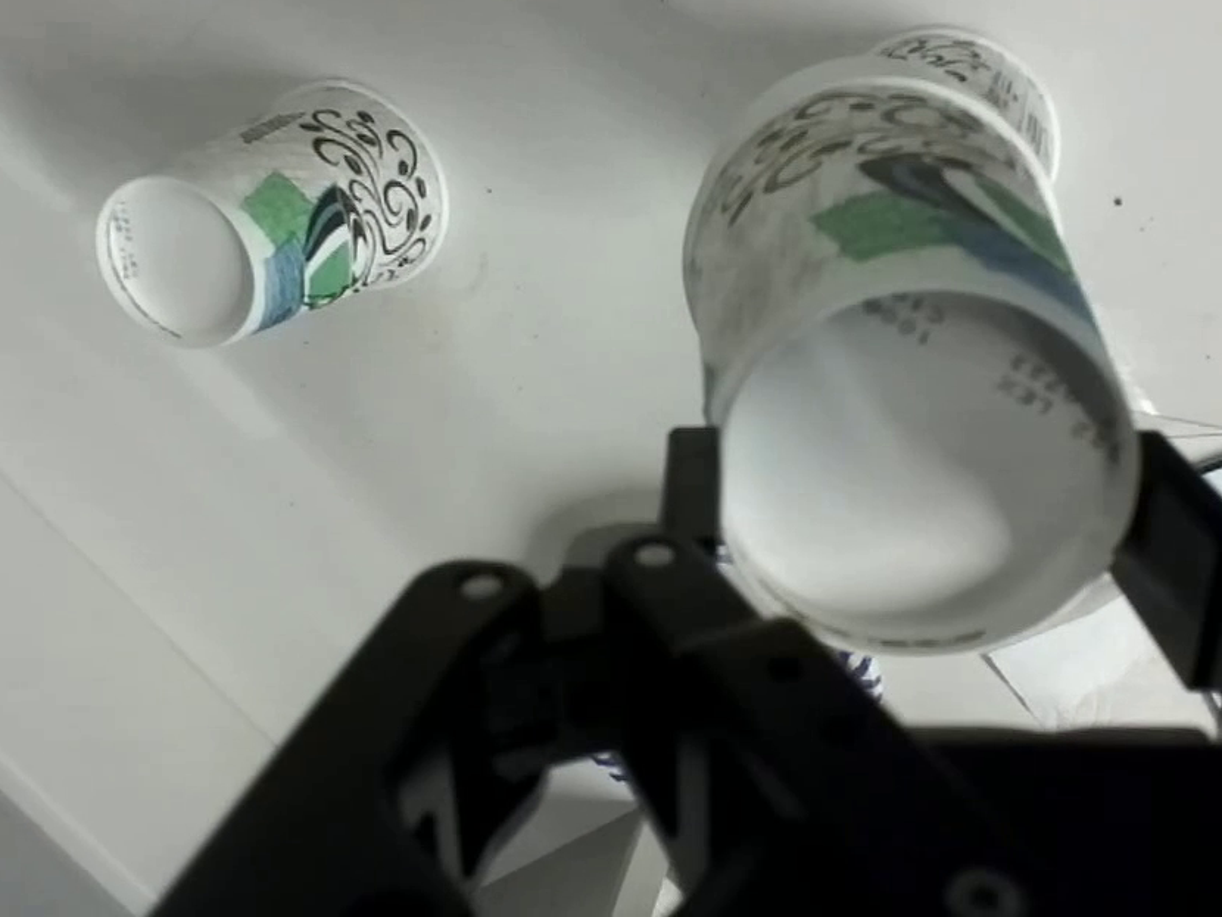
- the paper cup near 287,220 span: 5.1 inches
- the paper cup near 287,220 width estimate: 2.6 inches
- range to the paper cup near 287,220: 14.3 inches
